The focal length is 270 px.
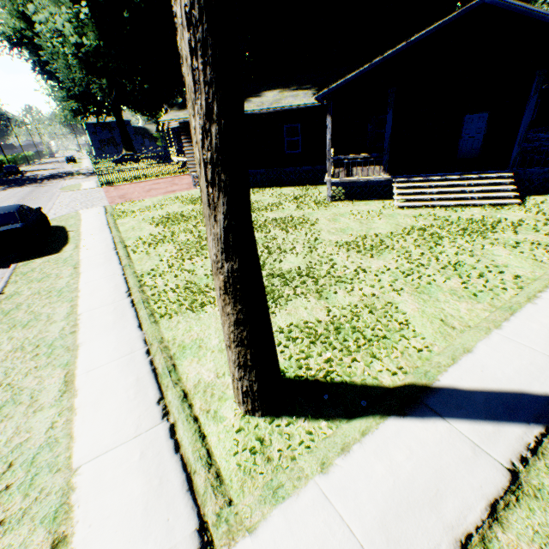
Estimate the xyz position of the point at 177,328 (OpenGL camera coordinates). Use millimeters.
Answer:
(-2030, -1146, -5773)

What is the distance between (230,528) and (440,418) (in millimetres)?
2769

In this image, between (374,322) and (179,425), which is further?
(374,322)

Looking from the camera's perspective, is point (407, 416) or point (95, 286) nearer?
point (407, 416)

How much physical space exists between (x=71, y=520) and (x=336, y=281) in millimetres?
5909

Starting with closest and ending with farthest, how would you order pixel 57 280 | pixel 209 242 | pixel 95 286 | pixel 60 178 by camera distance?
pixel 209 242 < pixel 95 286 < pixel 57 280 < pixel 60 178

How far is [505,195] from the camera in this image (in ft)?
35.5

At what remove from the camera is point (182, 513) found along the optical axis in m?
2.87

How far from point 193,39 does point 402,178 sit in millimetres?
12434

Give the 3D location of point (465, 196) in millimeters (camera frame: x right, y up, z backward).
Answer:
(7752, 3153, -11148)

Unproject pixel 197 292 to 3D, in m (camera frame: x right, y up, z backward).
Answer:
(-1.94, -0.44, -6.94)

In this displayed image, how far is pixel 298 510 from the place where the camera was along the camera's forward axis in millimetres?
2803

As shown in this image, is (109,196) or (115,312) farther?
(109,196)

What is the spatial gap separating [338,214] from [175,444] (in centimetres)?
1045

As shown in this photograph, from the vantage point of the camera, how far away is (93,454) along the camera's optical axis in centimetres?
350

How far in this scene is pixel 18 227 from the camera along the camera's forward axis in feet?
32.4

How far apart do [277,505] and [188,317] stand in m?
4.04

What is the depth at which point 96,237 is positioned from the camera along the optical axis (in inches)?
457

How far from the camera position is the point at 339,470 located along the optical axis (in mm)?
3092

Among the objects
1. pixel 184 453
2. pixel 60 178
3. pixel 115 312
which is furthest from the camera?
pixel 60 178

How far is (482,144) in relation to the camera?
50.0 ft

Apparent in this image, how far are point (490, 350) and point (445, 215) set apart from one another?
7.59m

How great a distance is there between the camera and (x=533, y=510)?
2.64 metres
